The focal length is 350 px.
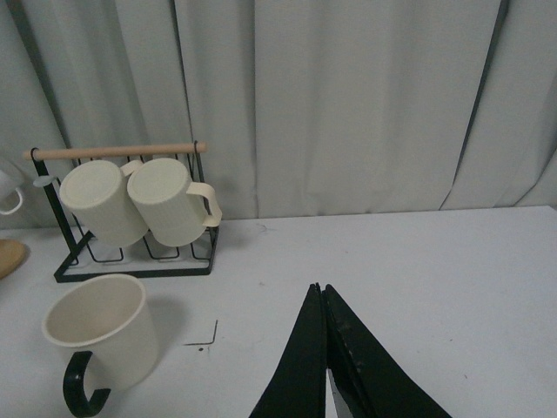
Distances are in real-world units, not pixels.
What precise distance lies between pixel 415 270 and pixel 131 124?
1.557 ft

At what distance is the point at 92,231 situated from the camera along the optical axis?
1.452ft

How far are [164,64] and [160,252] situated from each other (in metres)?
0.27

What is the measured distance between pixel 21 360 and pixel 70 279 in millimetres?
133

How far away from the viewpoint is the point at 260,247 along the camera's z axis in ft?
1.85

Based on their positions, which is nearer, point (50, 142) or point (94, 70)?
point (94, 70)

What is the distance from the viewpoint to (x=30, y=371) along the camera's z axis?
0.38 meters

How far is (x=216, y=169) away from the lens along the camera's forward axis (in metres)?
0.57

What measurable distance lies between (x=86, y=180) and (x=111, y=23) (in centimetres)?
20.6

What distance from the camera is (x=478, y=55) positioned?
47.0 centimetres

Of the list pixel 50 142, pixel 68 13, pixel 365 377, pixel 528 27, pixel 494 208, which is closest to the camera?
pixel 365 377

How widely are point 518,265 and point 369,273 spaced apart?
22.5cm

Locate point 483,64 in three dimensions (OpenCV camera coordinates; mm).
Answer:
(283, -207, 476)

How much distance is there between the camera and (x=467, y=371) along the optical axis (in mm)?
366

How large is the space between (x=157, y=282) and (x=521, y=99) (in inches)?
23.56

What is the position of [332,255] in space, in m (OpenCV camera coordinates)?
(0.083, 0.066, 0.541)

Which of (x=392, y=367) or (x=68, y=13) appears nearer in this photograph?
(x=392, y=367)

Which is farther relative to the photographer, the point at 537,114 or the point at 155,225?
the point at 537,114

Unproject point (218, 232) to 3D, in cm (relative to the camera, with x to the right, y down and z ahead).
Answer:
(-10.5, 3.2, 59.8)

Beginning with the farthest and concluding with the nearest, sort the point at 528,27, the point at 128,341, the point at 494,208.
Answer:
the point at 494,208 > the point at 528,27 > the point at 128,341

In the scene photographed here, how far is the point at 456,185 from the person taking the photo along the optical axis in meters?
0.61

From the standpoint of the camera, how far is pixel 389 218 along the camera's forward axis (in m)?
0.63

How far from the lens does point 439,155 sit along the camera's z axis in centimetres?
56.6
